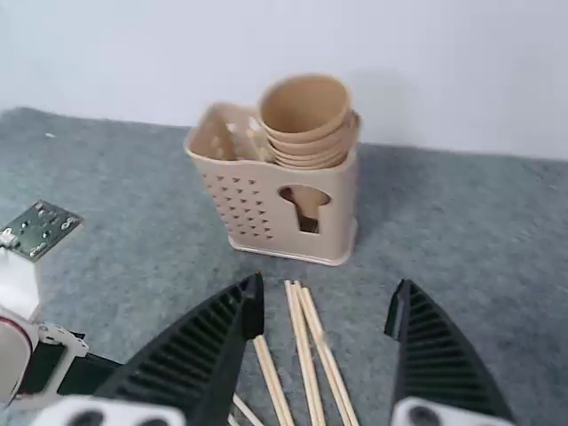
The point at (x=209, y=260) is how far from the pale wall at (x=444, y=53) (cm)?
approx 33.7 centimetres
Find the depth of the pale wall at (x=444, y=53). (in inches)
Around 16.4 inches.
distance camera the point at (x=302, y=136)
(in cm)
Maybe 29.9 centimetres.
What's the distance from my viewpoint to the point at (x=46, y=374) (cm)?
24.4 centimetres.
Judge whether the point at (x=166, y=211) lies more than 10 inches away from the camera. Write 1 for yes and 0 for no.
1
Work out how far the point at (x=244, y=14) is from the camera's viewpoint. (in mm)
Approximately 439 millimetres.
